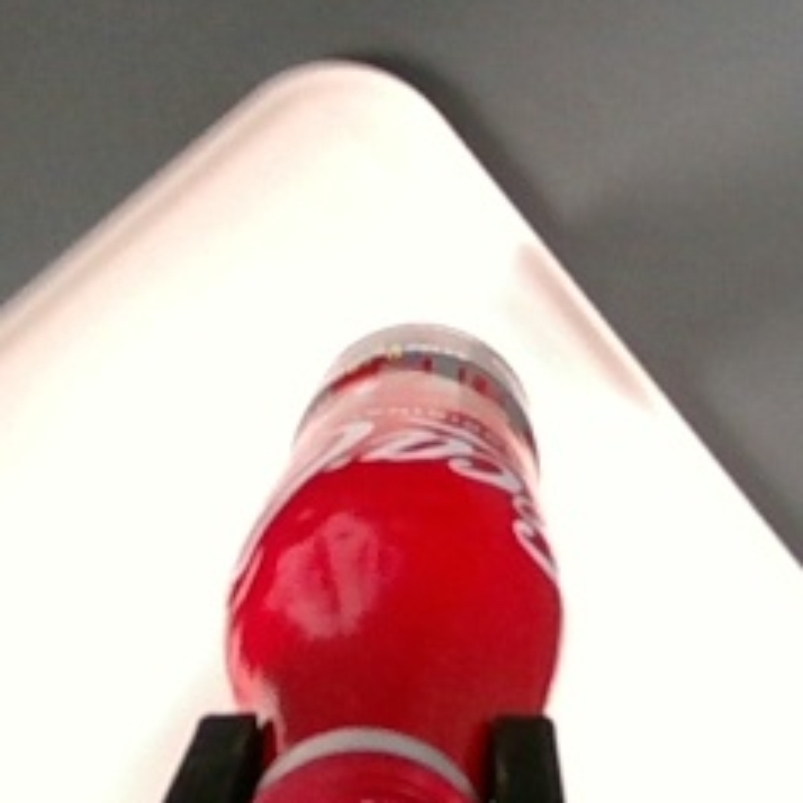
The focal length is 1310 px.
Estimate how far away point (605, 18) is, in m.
0.343
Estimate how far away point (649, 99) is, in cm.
34.6
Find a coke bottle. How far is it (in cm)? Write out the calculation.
Location: (382, 679)
Opposite edges: (253, 712), (540, 715)
Span in the image = √((540 - 253)² + (715 - 712)²) = 287 px
Real span ≈ 3.5 cm
Depth = focal length · real span / span in the image = 1310 · 3.5 / 287 = 16.0 cm
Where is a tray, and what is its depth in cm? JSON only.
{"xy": [21, 541], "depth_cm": 37.8}
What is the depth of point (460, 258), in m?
0.354
